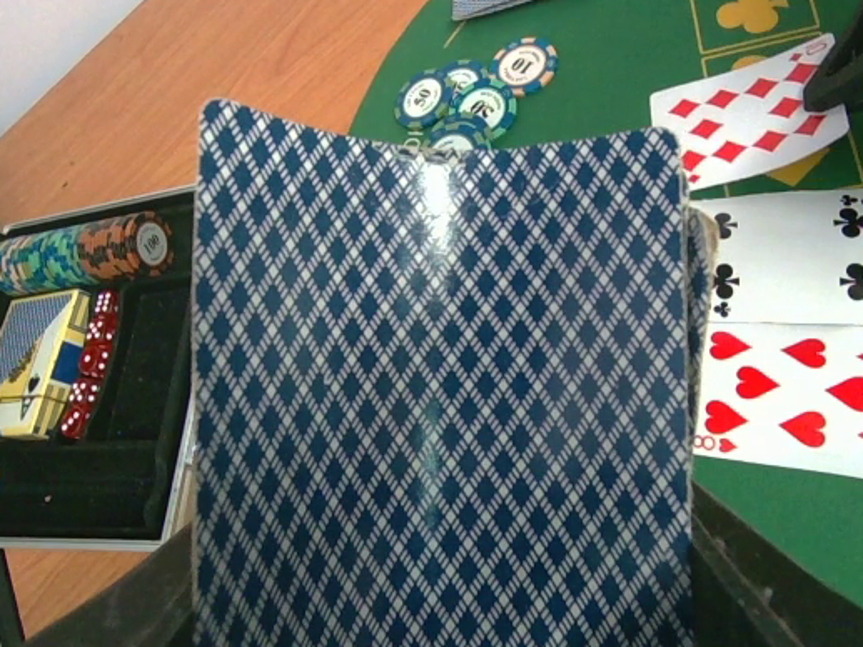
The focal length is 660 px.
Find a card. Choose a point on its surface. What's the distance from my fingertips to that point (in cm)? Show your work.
Where the fingertips would meet: at (463, 499), depth ≈ 9.5 cm
Card: at (820, 399), depth ≈ 24.5 cm
Forward = object depth - fingertip depth = 24.5 - 9.5 = 15.0 cm
Right of the fingertips ≈ 13.7 cm
Down from the fingertips ≈ 1.8 cm
Distance = √(forward² + right² + down²) = √(15.0² + 13.7² + 1.8²) = 20.4 cm
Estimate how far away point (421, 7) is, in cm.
43.0
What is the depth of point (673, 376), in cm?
6.8
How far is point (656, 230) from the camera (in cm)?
7.0
